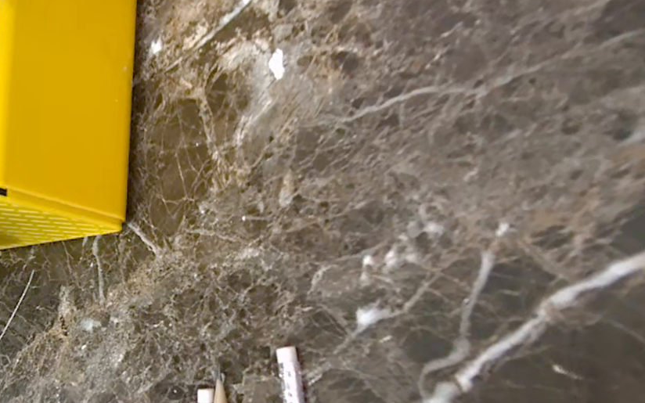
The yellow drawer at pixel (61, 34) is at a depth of 8.6 in.
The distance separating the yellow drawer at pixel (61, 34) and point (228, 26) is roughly 2.8 in.
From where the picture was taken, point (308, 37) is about 8.5 in away.
